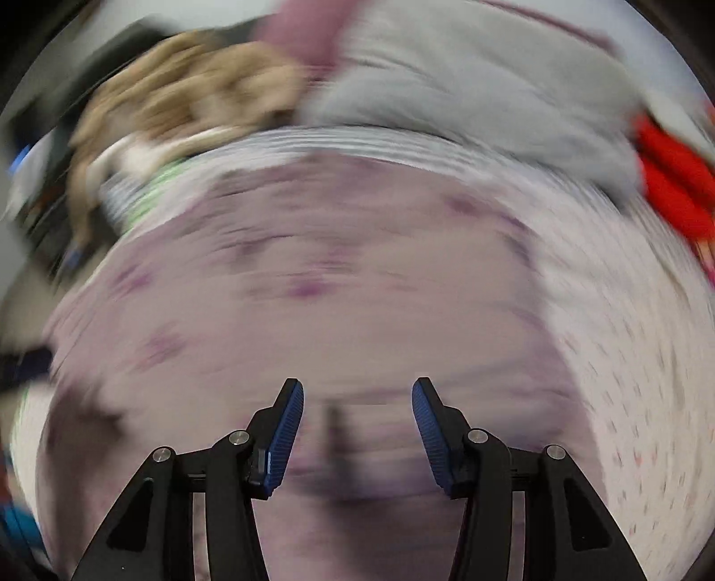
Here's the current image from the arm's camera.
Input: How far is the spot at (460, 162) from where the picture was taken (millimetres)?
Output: 346 mm
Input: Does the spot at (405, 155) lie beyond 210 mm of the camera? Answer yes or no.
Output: yes
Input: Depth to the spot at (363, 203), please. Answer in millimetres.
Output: 260 mm
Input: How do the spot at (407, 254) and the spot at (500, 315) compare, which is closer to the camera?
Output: the spot at (500, 315)
